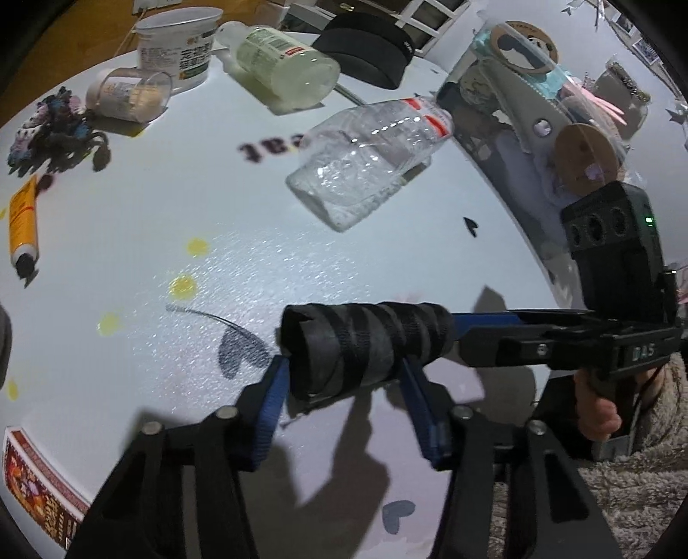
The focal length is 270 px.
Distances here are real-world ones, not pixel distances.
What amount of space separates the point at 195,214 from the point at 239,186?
0.037m

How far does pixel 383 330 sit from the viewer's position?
0.400 ft

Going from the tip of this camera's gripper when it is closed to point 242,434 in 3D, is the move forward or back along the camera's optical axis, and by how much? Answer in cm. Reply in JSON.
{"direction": "back", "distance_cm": 6.3}

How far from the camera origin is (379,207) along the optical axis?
206 millimetres

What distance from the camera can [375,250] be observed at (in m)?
0.190

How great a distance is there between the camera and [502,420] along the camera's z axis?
0.629ft

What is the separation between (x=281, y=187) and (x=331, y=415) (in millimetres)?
154

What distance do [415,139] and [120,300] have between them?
9.11 inches

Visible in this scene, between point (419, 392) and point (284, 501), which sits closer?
point (419, 392)

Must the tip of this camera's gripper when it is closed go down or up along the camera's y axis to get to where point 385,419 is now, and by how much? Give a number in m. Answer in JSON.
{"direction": "down", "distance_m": 0.044}

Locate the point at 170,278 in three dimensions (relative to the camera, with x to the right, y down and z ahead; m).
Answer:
(-0.097, -0.009, 0.127)

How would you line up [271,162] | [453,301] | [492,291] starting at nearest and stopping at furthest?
[271,162] < [453,301] < [492,291]

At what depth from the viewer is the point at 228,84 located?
19.2 centimetres

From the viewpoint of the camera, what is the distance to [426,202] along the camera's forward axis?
23.6 centimetres

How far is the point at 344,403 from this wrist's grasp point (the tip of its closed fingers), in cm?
3.2

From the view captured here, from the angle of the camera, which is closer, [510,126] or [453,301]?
[453,301]

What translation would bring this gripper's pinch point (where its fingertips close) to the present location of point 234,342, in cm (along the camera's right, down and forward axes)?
(-5.8, -0.9, 0.2)

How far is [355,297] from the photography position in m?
0.170

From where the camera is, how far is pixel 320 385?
10.9 cm

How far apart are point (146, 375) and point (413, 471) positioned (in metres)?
0.175

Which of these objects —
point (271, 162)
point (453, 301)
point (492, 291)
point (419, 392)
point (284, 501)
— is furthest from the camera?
point (492, 291)

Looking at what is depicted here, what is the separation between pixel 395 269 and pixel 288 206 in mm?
89

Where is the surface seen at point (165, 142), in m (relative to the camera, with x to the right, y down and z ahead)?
(-0.139, -0.119, 0.147)

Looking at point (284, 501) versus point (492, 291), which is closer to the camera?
point (284, 501)

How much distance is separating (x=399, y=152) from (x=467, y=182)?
0.565 ft

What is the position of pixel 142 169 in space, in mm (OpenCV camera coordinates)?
(-145, -91, 134)

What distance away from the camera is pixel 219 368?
0.408 ft
